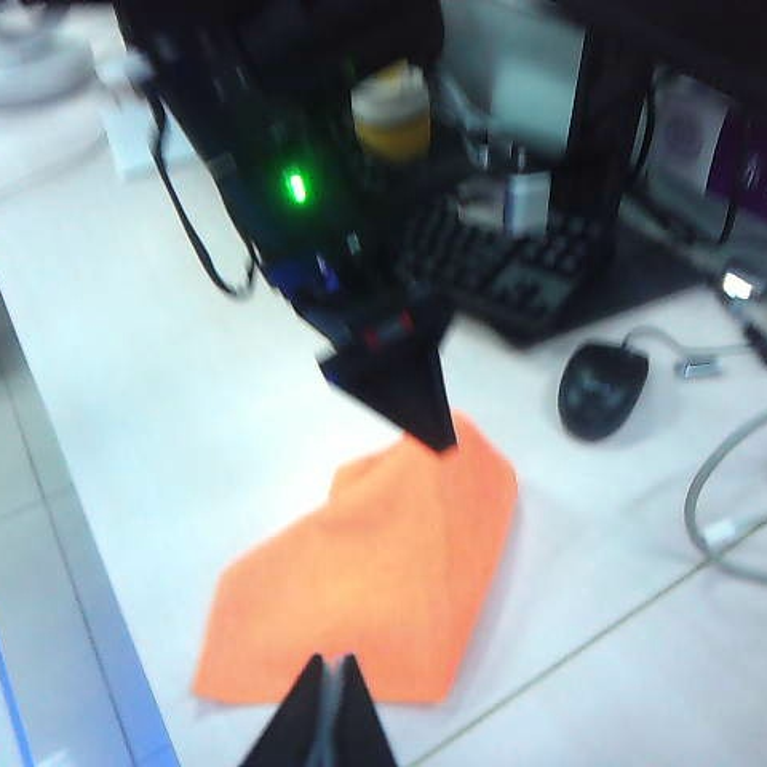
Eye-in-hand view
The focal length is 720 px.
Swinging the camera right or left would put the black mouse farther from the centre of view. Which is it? Left
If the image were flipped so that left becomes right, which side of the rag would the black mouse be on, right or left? Left
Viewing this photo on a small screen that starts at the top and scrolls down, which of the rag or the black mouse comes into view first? The black mouse
